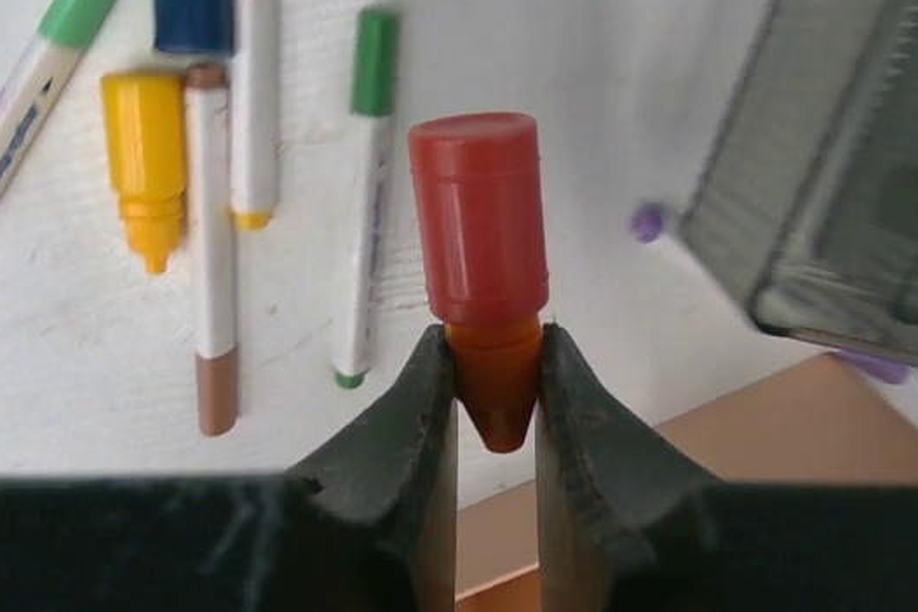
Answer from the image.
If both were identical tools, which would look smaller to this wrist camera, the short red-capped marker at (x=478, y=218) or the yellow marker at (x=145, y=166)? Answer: the yellow marker
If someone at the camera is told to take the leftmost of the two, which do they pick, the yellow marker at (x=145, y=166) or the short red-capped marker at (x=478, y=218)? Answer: the yellow marker
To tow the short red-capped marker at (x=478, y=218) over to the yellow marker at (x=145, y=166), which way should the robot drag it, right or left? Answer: left
